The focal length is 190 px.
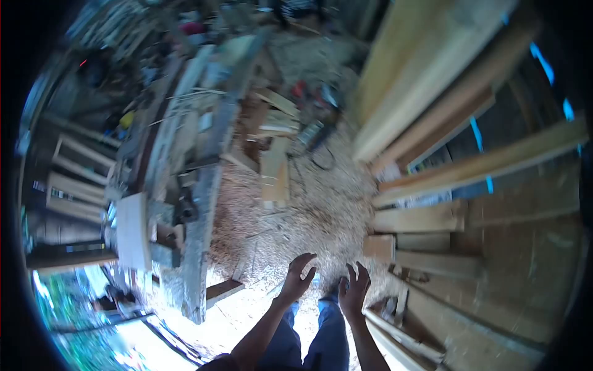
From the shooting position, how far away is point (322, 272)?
1200mm

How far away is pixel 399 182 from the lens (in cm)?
114.2

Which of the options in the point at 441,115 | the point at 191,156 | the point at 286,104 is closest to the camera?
the point at 441,115

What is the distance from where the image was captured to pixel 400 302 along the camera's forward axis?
85.1 cm

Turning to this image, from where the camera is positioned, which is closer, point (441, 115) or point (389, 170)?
point (441, 115)

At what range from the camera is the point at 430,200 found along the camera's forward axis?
1086 mm

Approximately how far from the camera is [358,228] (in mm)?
1155

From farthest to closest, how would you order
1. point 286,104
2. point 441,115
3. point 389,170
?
point 286,104 > point 389,170 > point 441,115

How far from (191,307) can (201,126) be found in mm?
1009

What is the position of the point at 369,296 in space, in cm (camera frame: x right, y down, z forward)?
(43.9, 71.1, 108.5)

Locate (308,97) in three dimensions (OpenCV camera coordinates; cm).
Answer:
(3.5, -73.5, 138.1)

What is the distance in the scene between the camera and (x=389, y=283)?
1.08 metres

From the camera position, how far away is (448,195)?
41.49 inches

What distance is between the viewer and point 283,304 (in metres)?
0.44

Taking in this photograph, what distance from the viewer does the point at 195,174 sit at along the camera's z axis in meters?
0.86

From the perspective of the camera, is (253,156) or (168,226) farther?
(253,156)

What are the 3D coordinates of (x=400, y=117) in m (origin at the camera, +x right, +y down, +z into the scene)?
(0.394, -0.298, 0.661)

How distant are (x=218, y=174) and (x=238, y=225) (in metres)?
0.55

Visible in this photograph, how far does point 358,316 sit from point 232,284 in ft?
3.38

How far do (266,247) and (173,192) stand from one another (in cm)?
74.3

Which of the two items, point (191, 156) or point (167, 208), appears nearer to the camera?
point (167, 208)

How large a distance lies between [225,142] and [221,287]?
0.91 m

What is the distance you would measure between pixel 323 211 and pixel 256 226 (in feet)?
1.60
